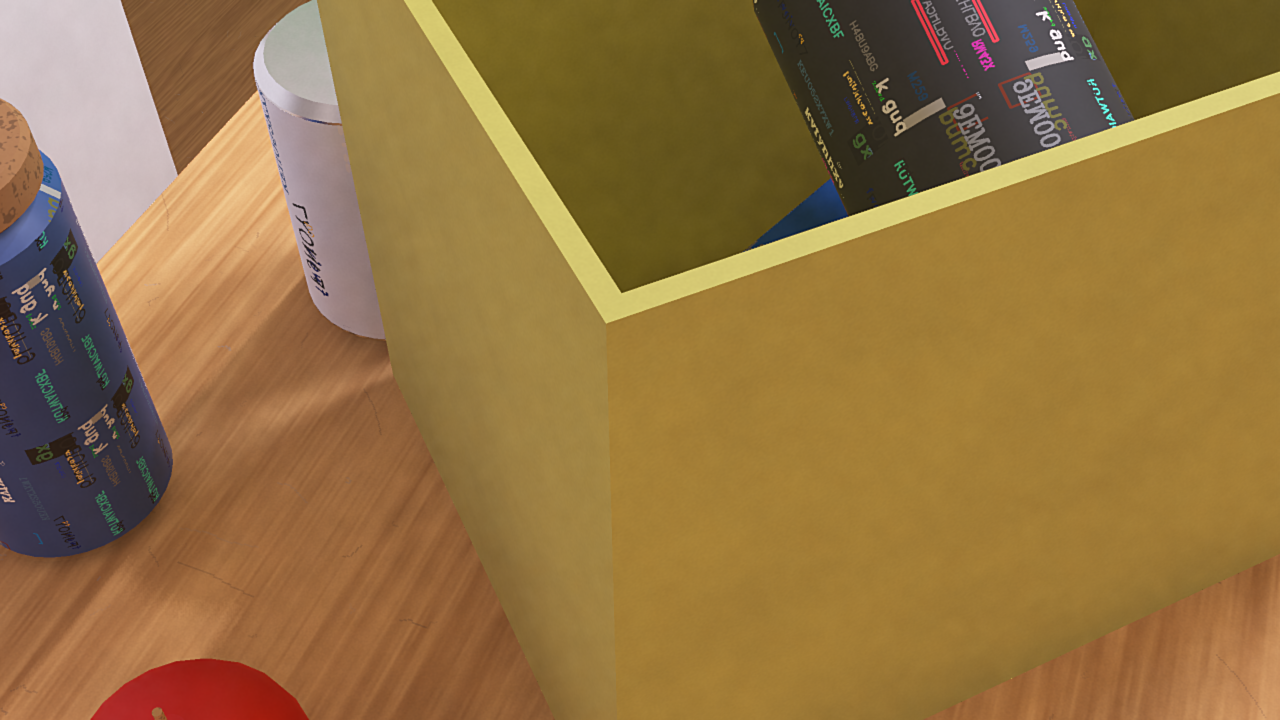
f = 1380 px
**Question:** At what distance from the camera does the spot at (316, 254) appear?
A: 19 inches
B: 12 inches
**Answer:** A: 19 inches

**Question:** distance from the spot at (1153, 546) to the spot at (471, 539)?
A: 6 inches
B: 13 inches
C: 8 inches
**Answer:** C: 8 inches

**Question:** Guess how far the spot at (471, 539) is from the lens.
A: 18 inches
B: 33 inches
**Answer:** A: 18 inches

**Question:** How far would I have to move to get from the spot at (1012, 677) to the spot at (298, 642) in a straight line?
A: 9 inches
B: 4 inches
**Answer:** A: 9 inches

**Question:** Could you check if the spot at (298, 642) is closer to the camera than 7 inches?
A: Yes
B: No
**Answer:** B: No

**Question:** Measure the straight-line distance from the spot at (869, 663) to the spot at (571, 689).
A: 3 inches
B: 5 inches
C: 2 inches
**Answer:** A: 3 inches

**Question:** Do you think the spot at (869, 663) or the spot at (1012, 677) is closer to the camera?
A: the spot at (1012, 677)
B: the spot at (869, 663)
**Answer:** B: the spot at (869, 663)

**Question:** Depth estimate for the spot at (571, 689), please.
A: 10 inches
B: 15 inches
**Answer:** B: 15 inches

